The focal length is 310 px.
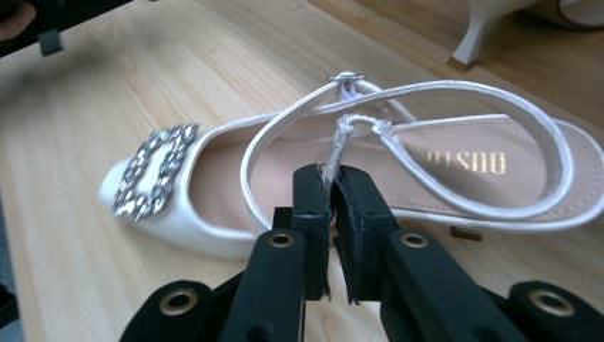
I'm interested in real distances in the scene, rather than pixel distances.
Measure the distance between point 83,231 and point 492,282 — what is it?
23.7cm

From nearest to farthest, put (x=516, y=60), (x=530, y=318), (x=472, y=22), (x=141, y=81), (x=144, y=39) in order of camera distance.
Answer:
(x=530, y=318) → (x=472, y=22) → (x=516, y=60) → (x=141, y=81) → (x=144, y=39)

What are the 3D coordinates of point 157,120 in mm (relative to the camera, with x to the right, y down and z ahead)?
(-114, -41, 245)

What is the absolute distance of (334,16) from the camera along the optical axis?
0.297 metres

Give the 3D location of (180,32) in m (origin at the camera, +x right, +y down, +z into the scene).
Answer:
(-0.124, -0.144, 0.316)

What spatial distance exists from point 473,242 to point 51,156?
29.7cm

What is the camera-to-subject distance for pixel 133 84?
0.902 ft

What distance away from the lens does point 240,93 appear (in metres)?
0.252

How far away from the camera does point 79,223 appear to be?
0.653ft

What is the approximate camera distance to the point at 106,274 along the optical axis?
177mm

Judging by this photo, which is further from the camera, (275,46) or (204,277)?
(275,46)

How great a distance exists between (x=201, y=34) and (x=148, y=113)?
0.108m

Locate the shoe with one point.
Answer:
(440, 167)

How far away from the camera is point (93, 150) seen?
23.4cm

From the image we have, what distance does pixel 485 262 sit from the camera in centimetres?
15.7

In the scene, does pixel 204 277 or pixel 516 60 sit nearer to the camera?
pixel 204 277

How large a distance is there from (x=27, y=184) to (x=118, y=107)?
0.086 m

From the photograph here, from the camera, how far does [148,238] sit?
18.7 centimetres
